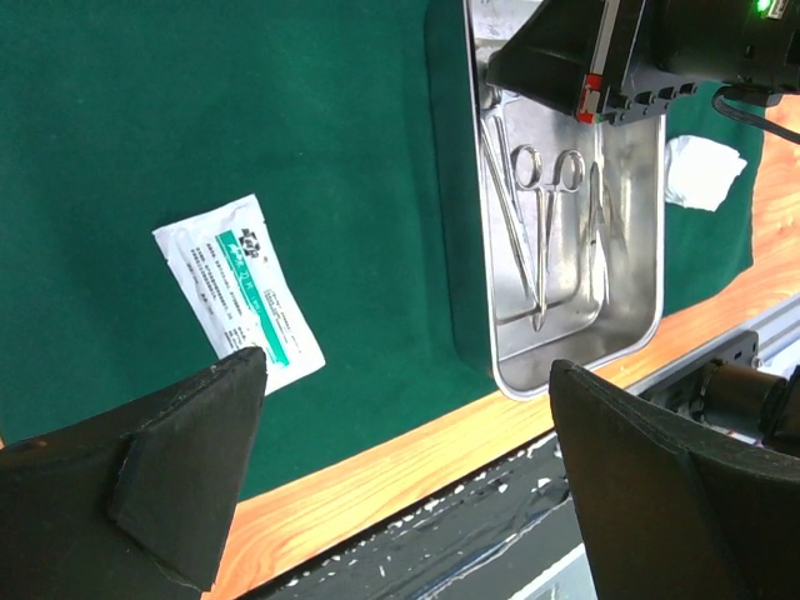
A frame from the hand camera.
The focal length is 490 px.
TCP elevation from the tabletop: 119mm
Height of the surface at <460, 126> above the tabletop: 35mm
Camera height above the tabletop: 242mm
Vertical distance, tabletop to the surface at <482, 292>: 41mm
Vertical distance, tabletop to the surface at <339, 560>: 0mm
